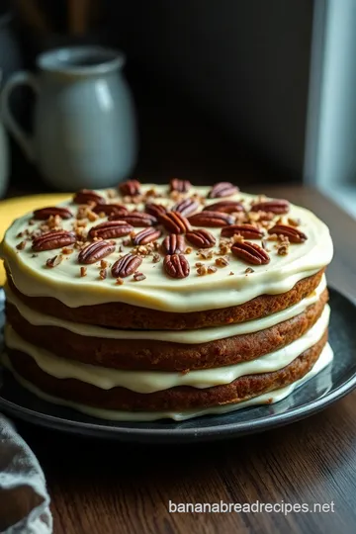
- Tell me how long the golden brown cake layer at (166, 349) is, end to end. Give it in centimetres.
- 17.0cm.
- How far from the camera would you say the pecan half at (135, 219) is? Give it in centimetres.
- 84.1cm.
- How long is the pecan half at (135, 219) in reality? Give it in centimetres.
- 3.2cm.
